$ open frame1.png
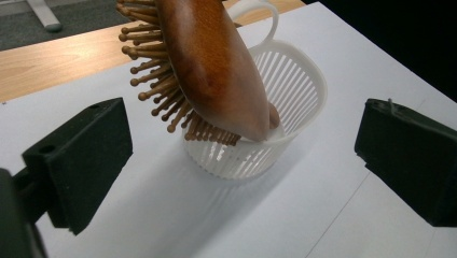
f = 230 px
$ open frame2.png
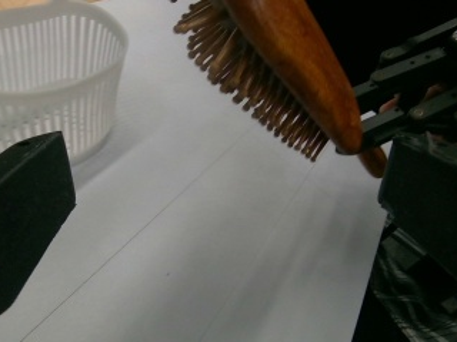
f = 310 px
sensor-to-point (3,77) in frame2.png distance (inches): 10.6
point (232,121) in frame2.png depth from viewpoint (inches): 15.6
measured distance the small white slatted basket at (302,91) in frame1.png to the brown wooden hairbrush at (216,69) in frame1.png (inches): 7.6
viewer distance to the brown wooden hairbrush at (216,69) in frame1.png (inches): 2.9
